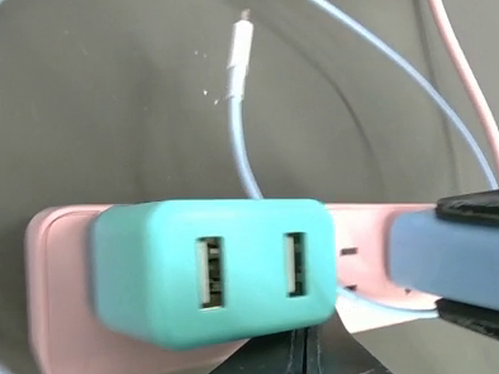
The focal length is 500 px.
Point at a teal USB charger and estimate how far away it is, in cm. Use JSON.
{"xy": [213, 271], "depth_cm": 8.9}
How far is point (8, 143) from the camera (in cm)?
13.3
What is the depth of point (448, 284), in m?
0.15
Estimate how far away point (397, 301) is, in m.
0.18
